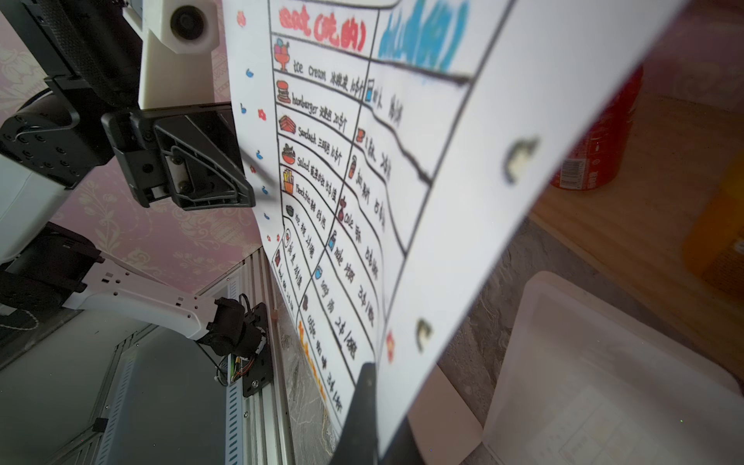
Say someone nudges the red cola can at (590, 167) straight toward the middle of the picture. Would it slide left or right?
left
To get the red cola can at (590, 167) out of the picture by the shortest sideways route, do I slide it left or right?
right
